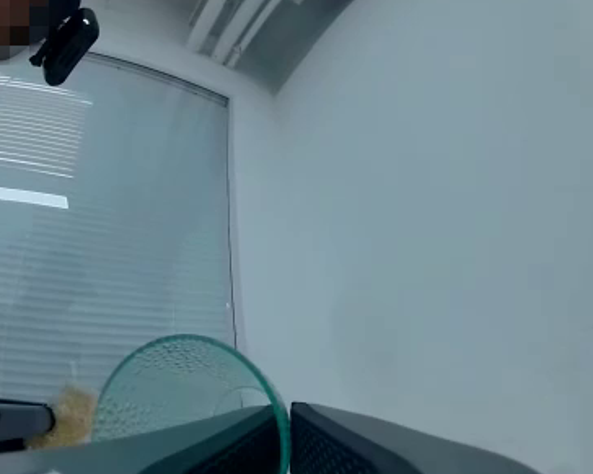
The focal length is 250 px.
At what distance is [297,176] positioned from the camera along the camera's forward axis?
1.05m

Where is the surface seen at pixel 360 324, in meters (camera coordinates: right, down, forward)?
(0.183, 0.243, 0.648)

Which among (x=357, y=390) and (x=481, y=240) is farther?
(x=357, y=390)

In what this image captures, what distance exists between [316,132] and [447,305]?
839mm

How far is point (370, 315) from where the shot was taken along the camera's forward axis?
63.4 centimetres

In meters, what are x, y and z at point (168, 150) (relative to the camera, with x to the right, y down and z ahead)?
(-0.436, -0.311, 0.799)

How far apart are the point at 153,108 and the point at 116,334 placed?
0.85 m

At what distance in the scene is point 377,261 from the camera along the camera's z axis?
2.195ft

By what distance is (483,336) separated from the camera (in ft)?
1.35

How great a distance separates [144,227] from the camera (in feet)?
2.00

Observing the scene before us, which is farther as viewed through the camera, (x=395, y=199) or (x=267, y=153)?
(x=267, y=153)

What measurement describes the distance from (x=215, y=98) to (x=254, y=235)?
80.5cm

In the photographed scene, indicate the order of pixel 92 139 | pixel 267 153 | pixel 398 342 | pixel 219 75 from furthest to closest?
pixel 219 75 > pixel 267 153 > pixel 92 139 > pixel 398 342

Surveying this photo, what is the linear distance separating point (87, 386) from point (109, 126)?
0.79m

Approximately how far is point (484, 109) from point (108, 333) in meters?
1.02

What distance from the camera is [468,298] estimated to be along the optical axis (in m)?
0.46

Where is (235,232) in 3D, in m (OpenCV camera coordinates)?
(-0.192, -0.018, 0.768)

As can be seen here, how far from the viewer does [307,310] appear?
0.77 m

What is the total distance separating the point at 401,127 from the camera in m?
0.71

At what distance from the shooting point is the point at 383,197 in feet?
2.31

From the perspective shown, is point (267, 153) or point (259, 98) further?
point (259, 98)

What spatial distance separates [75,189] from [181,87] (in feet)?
2.47

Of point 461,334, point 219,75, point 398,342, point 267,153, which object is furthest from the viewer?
point 219,75
